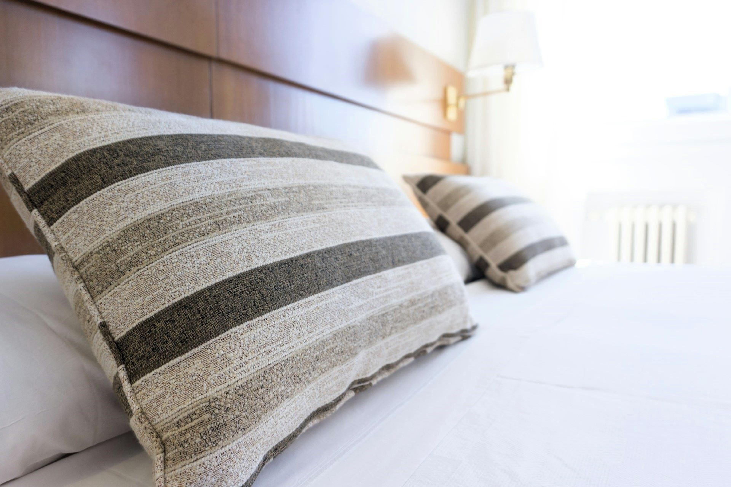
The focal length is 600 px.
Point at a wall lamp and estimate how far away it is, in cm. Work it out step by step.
Position in the image: (498, 55)
Edges: (444, 116), (532, 14)
Apparent span = sqrt((532 - 444)**2 + (116 - 14)**2) = 135 px
Actual span ~ 37.3 cm
Depth = focal length * actual span / apparent span = 600 * 37.3 / 135 = 165.8 cm
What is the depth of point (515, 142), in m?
2.001
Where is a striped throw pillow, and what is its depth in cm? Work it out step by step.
Position in the image: (495, 227)
Edges: (404, 176), (563, 268)
Apparent span = sqrt((563 - 404)**2 + (268 - 176)**2) = 184 px
Actual span ~ 38.1 cm
Depth = focal length * actual span / apparent span = 600 * 38.1 / 184 = 124.2 cm
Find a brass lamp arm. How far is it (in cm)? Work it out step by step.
Position in the image: (461, 99)
Edges: (444, 108), (515, 74)
Apparent span = sqrt((515 - 444)**2 + (108 - 74)**2) = 79 px
Actual span ~ 23.5 cm
Depth = focal length * actual span / apparent span = 600 * 23.5 / 79 = 178.5 cm
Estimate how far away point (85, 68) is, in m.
0.881
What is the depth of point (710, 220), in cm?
180.8
